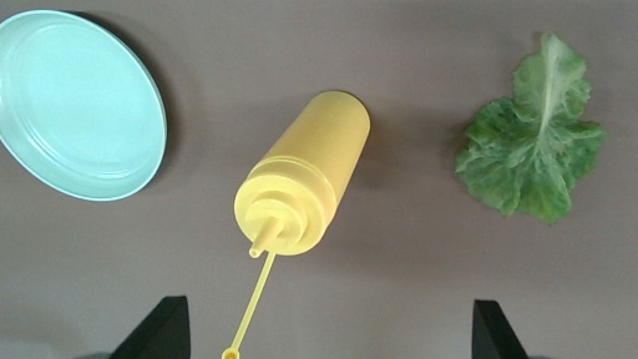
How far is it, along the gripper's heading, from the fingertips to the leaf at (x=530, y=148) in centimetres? 25.4 cm
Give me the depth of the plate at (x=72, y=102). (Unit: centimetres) 49.1 cm
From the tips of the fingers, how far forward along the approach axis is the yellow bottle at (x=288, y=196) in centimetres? 13.9 cm
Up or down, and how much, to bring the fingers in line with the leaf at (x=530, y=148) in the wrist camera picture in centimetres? 1.9 cm up
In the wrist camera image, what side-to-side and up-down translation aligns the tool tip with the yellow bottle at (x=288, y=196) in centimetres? 3.8 cm left; 0.6 cm up
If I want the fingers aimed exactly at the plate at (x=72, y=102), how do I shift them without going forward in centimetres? 28.9 cm left; 5.5 cm up
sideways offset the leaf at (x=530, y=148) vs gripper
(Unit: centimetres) 15.3 cm right
